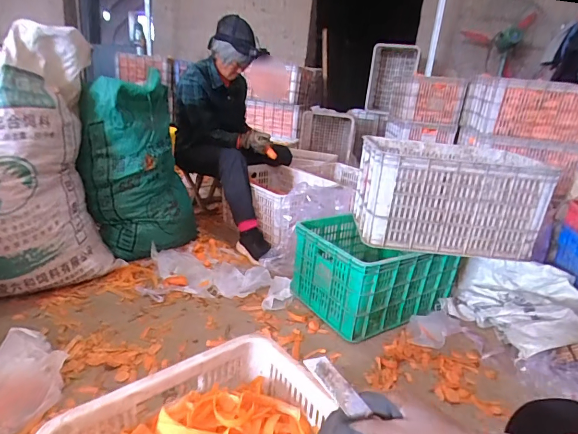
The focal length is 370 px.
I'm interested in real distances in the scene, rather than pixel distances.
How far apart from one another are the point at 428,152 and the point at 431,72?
1366 millimetres

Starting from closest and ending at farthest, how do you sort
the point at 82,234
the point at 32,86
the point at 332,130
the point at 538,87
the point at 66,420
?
the point at 66,420 → the point at 32,86 → the point at 82,234 → the point at 538,87 → the point at 332,130

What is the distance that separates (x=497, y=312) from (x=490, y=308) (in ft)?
0.07

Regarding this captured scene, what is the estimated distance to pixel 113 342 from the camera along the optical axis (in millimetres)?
1004

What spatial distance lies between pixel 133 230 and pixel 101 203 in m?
0.14

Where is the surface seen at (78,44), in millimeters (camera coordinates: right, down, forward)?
(-633, -516, 1122)

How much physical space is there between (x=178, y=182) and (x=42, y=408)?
3.064ft

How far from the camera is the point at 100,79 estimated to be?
47.65 inches

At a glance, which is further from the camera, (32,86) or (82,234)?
(82,234)

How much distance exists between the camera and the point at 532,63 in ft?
7.56

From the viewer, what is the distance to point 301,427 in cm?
57.6

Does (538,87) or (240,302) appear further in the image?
(538,87)

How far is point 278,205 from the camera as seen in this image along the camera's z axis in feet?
4.74

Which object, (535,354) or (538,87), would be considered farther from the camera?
(538,87)

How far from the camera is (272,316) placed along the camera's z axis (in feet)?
3.82

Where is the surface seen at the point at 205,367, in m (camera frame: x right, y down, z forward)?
(-0.134, 0.242, 0.604)

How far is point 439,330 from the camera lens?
1.15 metres

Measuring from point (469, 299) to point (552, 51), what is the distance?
74.88 inches

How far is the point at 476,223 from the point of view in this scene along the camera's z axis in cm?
106.6

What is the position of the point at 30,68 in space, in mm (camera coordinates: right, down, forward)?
(-750, -429, 1084)

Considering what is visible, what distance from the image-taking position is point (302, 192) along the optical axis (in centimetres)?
145.4

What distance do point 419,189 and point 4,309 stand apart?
1264 mm

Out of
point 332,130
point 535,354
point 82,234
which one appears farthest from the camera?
point 332,130
